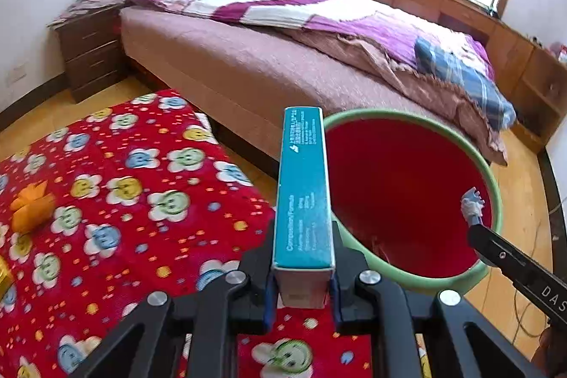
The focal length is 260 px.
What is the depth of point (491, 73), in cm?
103.5
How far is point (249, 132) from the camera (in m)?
0.855
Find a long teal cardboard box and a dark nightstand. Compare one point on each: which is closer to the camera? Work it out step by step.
Long teal cardboard box: at (303, 260), depth: about 7.3 cm
Dark nightstand: at (95, 61), depth: about 108.4 cm
Depths: 7.3 < 108.4
Answer: long teal cardboard box
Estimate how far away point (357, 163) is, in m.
0.365
